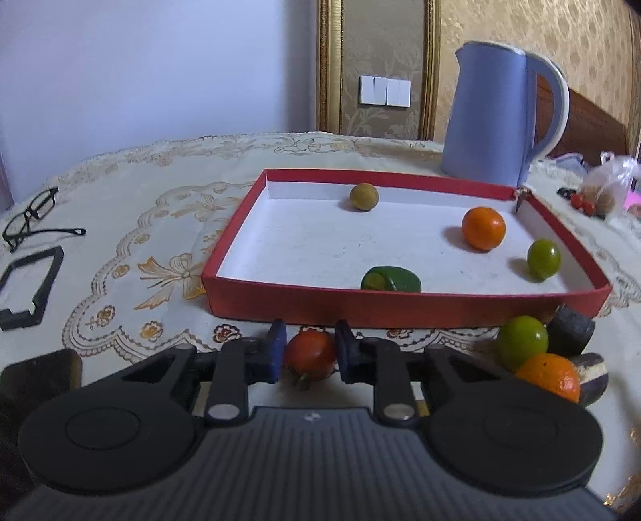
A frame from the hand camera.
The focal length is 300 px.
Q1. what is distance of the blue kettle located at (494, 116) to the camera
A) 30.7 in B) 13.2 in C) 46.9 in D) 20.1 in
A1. B) 13.2 in

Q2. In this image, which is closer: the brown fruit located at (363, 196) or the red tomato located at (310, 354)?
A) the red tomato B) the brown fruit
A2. A) the red tomato

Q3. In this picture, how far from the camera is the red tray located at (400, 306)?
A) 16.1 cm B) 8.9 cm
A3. A) 16.1 cm

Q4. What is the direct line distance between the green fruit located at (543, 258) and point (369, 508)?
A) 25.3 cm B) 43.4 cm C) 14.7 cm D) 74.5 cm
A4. A) 25.3 cm

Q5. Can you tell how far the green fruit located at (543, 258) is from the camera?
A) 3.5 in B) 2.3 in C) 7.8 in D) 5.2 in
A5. C) 7.8 in

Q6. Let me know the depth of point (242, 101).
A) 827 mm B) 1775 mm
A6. A) 827 mm

